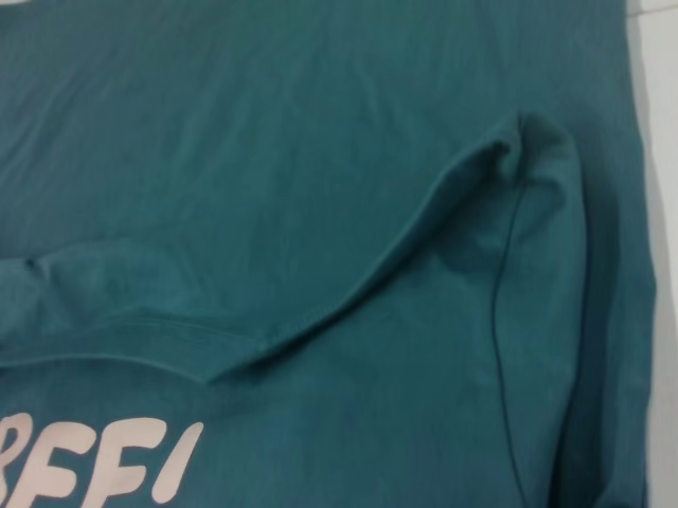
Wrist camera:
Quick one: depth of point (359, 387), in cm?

25.9 cm

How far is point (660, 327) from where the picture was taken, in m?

0.225 m

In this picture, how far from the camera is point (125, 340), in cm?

32.8 cm

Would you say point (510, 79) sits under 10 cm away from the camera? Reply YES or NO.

NO

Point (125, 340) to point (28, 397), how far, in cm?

6.3 cm

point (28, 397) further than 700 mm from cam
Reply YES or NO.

NO

